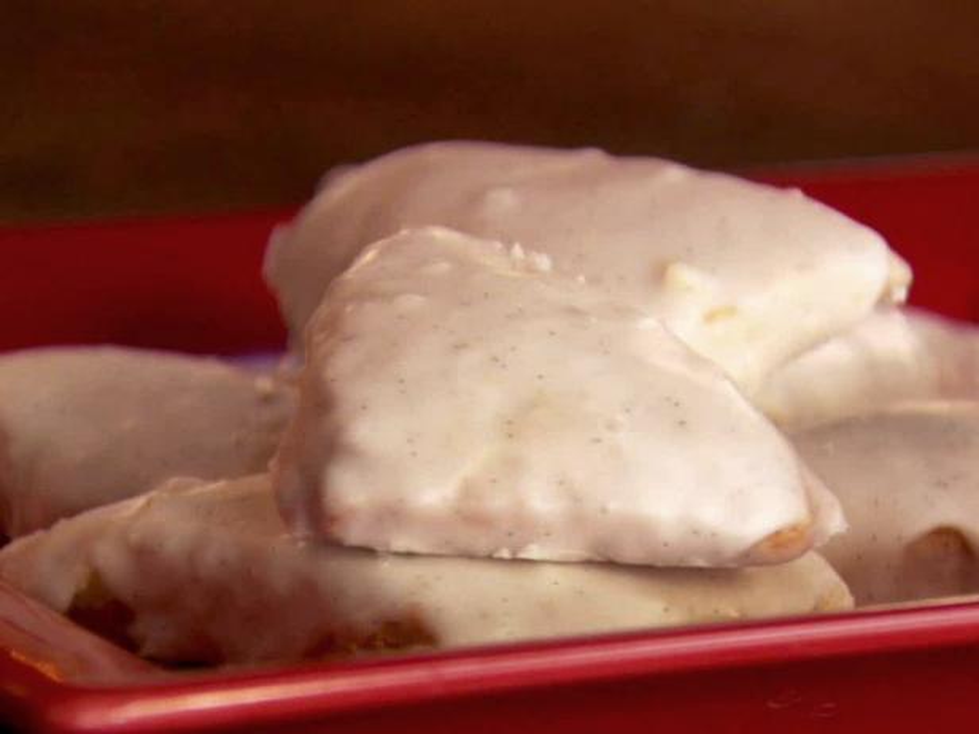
Which one is less deep in the scene, the spot at (951, 232) or the spot at (592, 229)?
Answer: the spot at (592, 229)
Camera distance of the glazed scone near (614, 242)?
Answer: The glazed scone near (614, 242) sits about 47.8 centimetres away.
Is the spot at (655, 350) at a shallower depth than the spot at (124, 239)? Answer yes or no.
Answer: Yes
